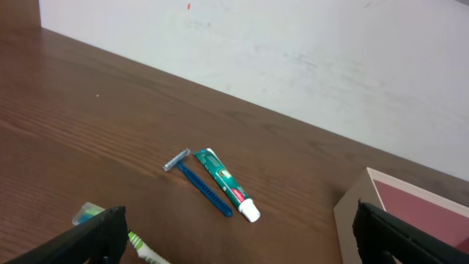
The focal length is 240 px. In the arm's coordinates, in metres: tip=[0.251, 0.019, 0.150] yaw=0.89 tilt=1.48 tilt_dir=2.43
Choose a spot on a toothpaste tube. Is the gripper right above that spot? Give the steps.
Toothpaste tube: at (243, 202)
Where the gripper would land: below the image
Error right in the image ≈ 0.062 m
Error up in the image ≈ 0.149 m
Image right, in the arm's axes = (cos(yaw), sin(yaw)) = (cos(0.89), sin(0.89)) = (0.629, 0.777)
Image up, in the arm's axes = (-sin(yaw), cos(yaw)) = (-0.777, 0.629)
Move = error right × image right + error up × image up = 0.062 × (0.629, 0.777) + 0.149 × (-0.777, 0.629) = (-0.077, 0.142) m
Target = tip + move = (0.251, 0.019) + (-0.077, 0.142) = (0.174, 0.161) m
Distance to move = √((-0.077)² + 0.142²) = 0.162 m
Lined up (within 0.02 m)? 0.162 ≥ 0.02, so no
